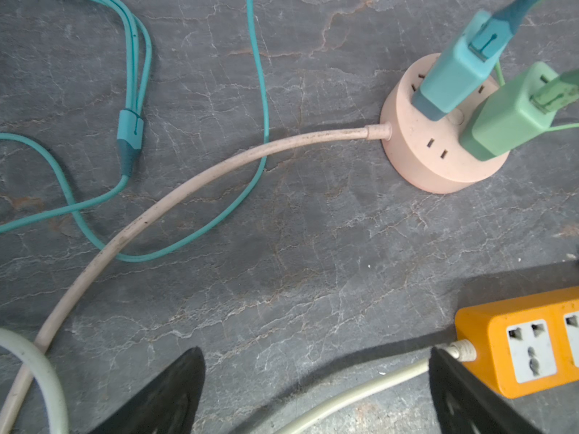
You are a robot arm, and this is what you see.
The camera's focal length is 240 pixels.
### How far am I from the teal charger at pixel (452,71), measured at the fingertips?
It measures 6.5 inches.

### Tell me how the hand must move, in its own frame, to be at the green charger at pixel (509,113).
Shift 4.6 inches right, 3.0 inches up and 3.7 inches forward.

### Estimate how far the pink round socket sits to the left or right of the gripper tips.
Approximately 3.7 inches right.

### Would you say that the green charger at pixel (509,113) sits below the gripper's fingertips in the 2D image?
No.

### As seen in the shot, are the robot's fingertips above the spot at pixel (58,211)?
No.

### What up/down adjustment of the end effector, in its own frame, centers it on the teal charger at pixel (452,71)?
For the arm to point straight at the teal charger at pixel (452,71), its up/down shift in the tool frame is 3.8 inches up.

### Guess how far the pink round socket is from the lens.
7.1 inches or so.

